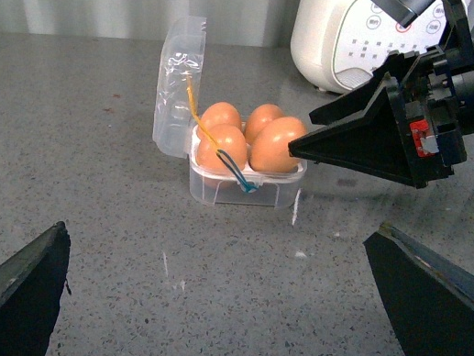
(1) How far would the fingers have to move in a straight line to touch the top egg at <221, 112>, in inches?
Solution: 9.3
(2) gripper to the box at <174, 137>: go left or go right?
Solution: left
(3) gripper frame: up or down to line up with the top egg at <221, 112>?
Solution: down
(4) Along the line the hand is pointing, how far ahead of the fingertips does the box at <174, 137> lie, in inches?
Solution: 7.0
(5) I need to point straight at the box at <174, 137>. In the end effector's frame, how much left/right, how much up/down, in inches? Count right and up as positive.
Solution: -0.7, -2.3
